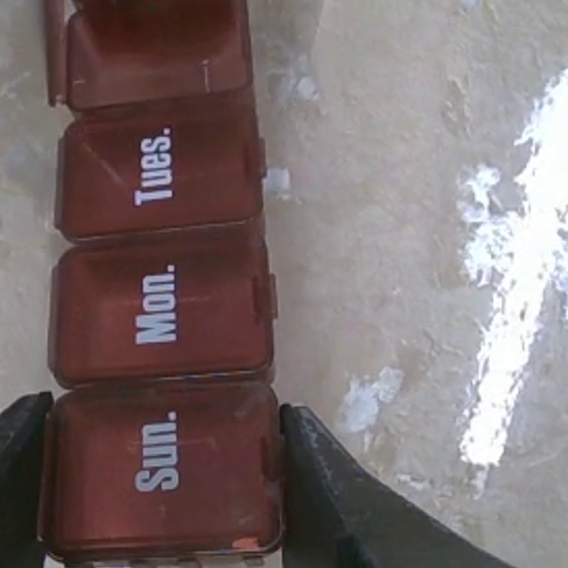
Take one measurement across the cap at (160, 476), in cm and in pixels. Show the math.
Physical size ~ 2.8 cm
Opposite edges: (156, 387), (164, 563)
Size in pixels = sqrt((164 - 156)**2 + (563 - 387)**2) = 176 px
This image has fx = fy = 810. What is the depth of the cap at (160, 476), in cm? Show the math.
Depth = focal length * physical size / size in pixels = 810 * 2.8 / 176 = 12.9 cm
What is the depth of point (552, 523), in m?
0.190
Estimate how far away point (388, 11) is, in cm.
20.6
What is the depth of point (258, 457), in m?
0.127
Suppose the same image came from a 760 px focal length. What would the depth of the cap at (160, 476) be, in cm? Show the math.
Depth = focal length * physical size / size in pixels = 760 * 2.8 / 176 = 12.1 cm
